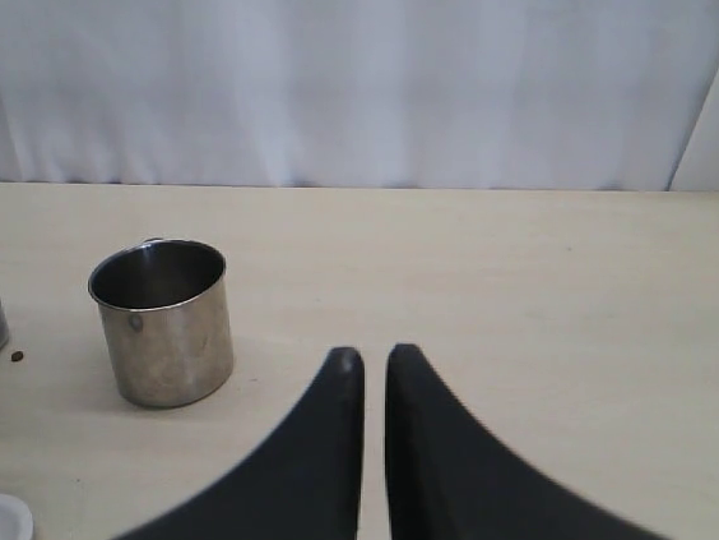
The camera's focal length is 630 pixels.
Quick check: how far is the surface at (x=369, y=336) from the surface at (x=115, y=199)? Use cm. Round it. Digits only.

37

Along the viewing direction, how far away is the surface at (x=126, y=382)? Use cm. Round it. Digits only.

40

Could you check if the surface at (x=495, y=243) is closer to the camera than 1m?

yep

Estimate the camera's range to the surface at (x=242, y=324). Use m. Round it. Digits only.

0.48

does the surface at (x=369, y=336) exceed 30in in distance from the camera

nope

